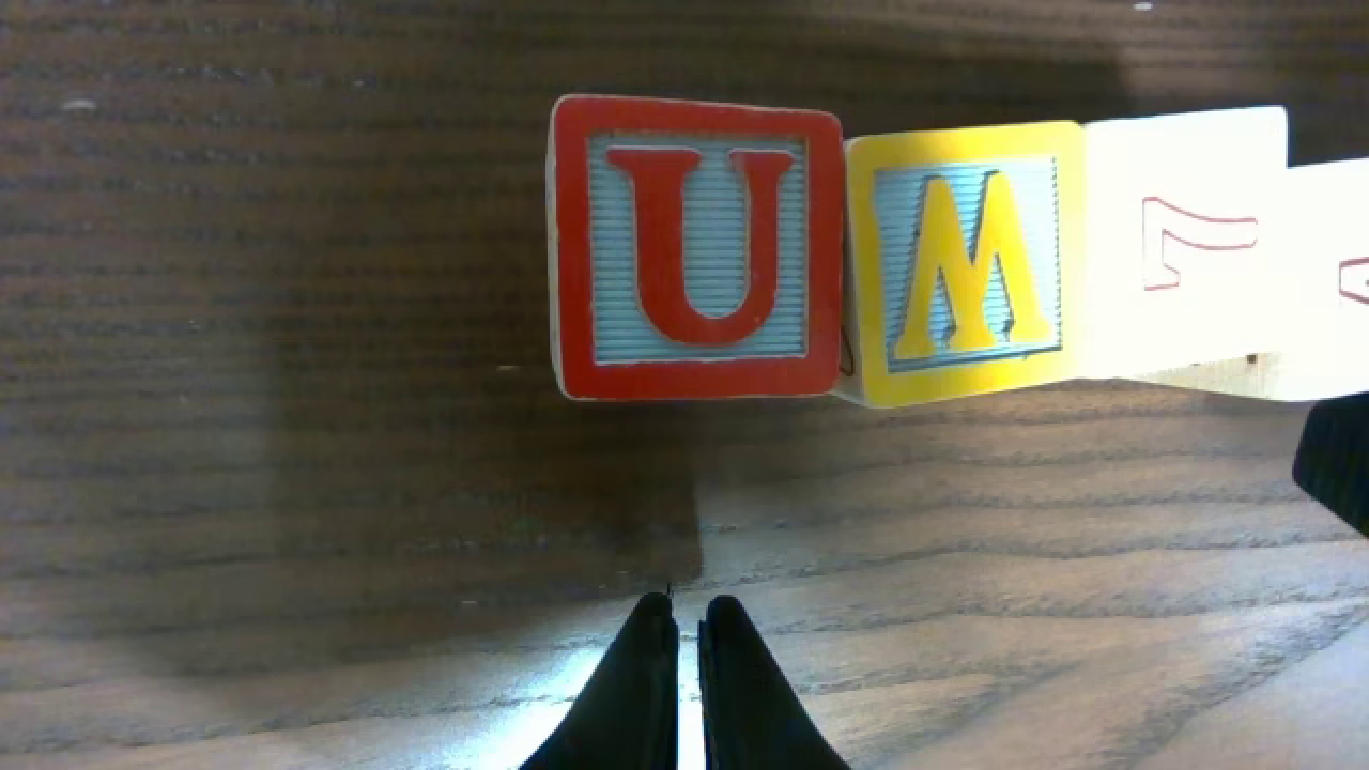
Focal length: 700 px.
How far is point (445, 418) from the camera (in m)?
0.10
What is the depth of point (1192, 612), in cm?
13.3
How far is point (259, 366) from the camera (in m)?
0.09
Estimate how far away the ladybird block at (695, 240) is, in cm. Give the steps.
Physical size: about 3.0 cm
Edges: (695, 103), (695, 396)
Apparent size = 396 - 103 = 293 px
Depth = focal length * physical size / apparent size = 700 * 3.0 / 293 = 7.2 cm
